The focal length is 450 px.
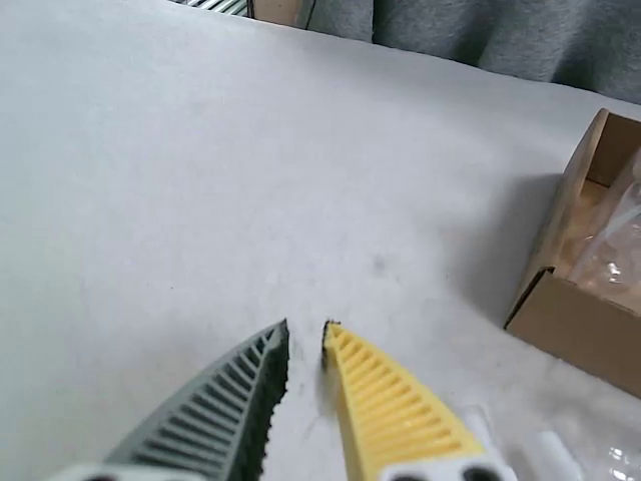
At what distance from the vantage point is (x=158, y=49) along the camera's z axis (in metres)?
0.40

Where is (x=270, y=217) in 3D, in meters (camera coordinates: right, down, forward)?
(-0.030, -0.015, 0.268)

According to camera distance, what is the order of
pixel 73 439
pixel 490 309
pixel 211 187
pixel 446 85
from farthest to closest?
pixel 446 85
pixel 211 187
pixel 490 309
pixel 73 439

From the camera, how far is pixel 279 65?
1.287ft

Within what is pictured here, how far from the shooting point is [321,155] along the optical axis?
312 mm

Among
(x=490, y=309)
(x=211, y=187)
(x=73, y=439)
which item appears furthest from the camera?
(x=211, y=187)

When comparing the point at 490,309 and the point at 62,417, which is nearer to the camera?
the point at 62,417

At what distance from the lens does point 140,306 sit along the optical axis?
0.729 feet

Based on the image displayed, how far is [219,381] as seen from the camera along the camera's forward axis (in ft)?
0.33

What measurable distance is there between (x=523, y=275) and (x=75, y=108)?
0.32 meters

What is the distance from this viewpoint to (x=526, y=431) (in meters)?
0.19

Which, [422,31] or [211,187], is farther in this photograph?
[422,31]

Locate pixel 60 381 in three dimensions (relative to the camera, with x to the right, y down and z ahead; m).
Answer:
(-0.112, 0.059, 0.195)

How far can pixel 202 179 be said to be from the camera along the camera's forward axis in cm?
28.7

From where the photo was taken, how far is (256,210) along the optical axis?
0.27 m

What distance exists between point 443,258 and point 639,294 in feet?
0.30

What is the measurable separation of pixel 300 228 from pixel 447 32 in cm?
26.6

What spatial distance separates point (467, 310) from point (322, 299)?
7.5 centimetres

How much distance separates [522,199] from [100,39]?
0.37 m

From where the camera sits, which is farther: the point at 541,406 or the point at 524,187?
the point at 524,187

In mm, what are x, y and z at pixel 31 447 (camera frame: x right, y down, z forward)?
(-113, 80, 176)

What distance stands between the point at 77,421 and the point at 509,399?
0.602ft

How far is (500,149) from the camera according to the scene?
33.1cm
